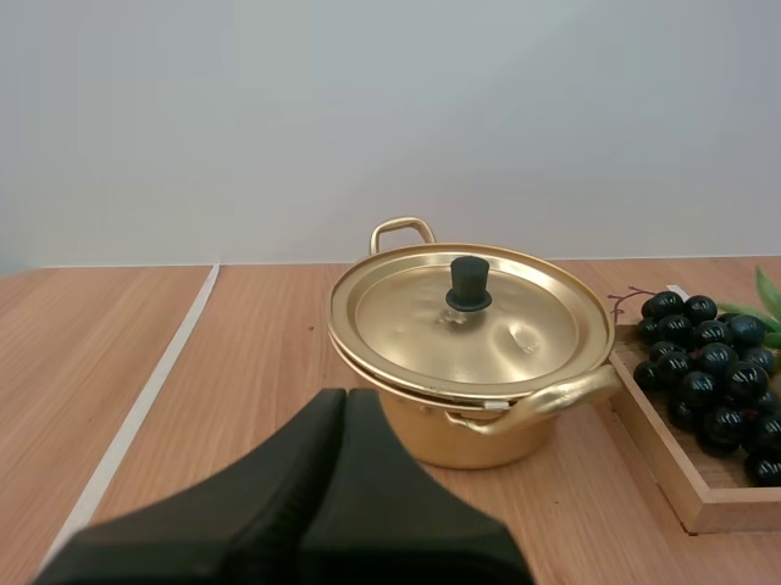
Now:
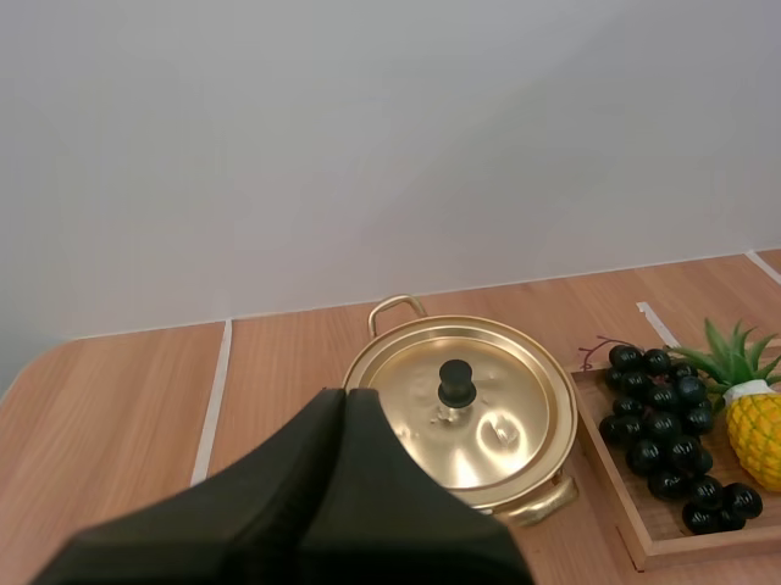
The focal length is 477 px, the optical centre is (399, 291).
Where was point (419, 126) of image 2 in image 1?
[446, 54]
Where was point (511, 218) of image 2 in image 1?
[534, 179]
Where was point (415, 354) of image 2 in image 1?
[421, 273]
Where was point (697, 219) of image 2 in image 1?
[731, 207]
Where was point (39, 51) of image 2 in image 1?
out of view
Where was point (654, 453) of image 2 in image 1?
[707, 386]
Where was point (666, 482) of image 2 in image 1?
[724, 418]
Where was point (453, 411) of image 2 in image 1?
[462, 314]
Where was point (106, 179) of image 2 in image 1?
[112, 73]
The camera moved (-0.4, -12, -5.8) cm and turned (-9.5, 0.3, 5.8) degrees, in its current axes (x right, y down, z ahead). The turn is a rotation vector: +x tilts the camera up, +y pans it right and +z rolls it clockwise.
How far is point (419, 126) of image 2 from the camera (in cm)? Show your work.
Same point in image 1: (446, 54)
Lens distortion: small
Without the rotation = (446, 54) rotated by (9.5, -0.3, -5.8) degrees = (417, -58)
Parallax in y = -58 − 126 = -184 px
Pixels from centre = -58 − 291 = -349 px
Depth = (focal length × move down − pixels from centre × move ahead) / parallax = (477 × (-12) − (-349) × (-5.8)) / (-184) = (-5724 − 2024.2) / (-184) = -7748.2 / (-184) = 42.1 cm
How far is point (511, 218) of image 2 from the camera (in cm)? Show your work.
Same point in image 1: (534, 179)
Lens distortion: small
Without the rotation = (534, 179) rotated by (9.5, -0.3, -5.8) degrees = (522, 78)
Parallax in y = 78 − 218 = -140 px
Pixels from centre = 78 − 291 = -213 px
Depth = (focal length × move down − pixels from centre × move ahead) / parallax = (477 × (-12) − (-213) × (-5.8)) / (-140) = (-5724 − 1235.4) / (-140) = -6959.4 / (-140) = 49.7 cm
